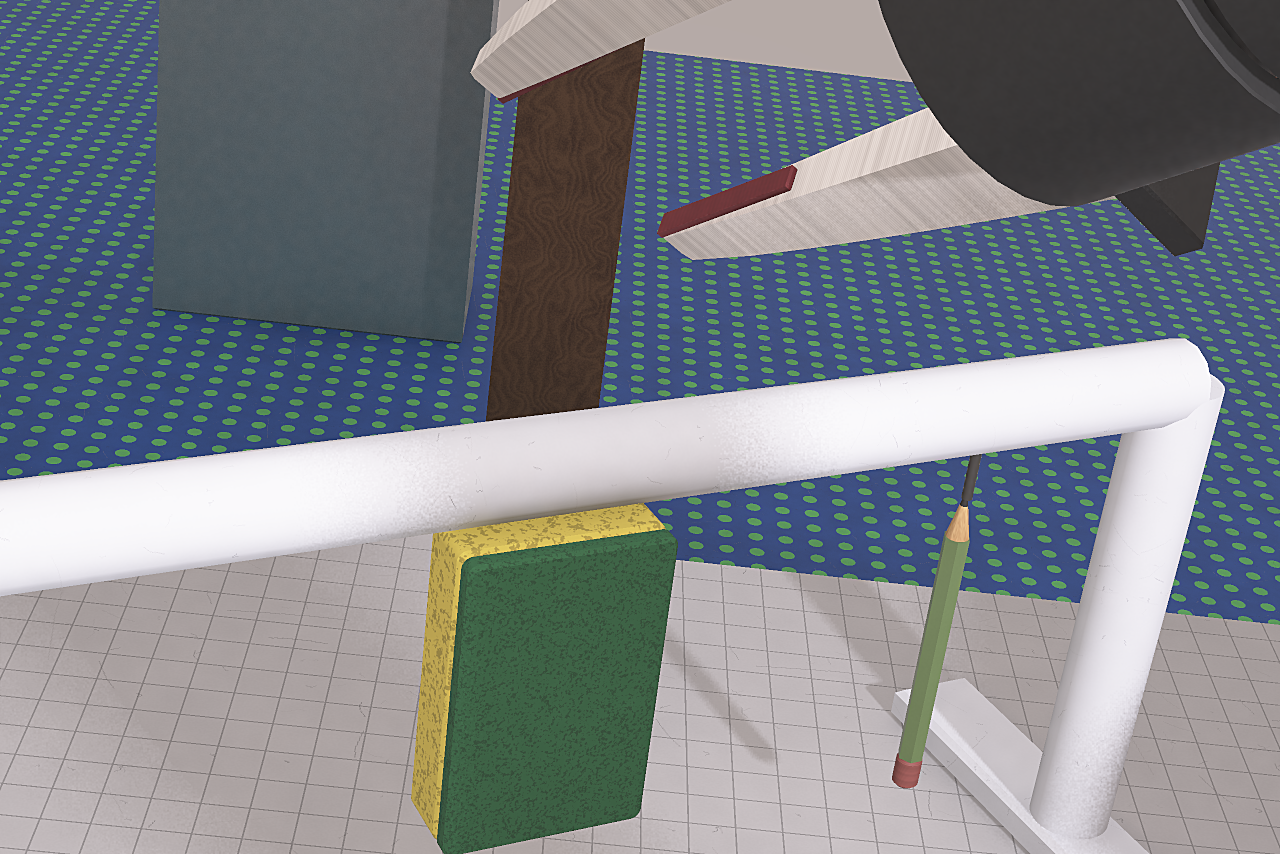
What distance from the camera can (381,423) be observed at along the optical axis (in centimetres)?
291.4

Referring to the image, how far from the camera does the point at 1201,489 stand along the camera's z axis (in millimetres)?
3034

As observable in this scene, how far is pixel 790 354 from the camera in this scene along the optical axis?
3.268 metres

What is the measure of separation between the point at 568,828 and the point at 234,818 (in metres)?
0.147

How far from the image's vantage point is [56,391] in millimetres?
2883

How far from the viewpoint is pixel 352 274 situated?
3111 mm

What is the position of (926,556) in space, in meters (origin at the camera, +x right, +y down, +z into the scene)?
(0.362, 0.163, 2.772)

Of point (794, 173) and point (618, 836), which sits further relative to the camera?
point (618, 836)

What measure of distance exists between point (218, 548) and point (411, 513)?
0.047 metres

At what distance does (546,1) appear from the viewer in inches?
13.55

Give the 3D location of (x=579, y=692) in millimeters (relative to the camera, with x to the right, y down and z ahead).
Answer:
(-15, 67, 555)

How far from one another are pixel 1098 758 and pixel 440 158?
242.9 centimetres

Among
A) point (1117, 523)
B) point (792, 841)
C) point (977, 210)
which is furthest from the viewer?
point (792, 841)

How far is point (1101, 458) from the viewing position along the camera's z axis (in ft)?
10.114

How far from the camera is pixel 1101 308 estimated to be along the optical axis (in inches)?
140.80

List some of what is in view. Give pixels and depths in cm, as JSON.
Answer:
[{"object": "sponge", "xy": [540, 675], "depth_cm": 54.7}]

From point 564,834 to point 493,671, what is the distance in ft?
0.542

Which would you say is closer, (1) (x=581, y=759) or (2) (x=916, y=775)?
(1) (x=581, y=759)
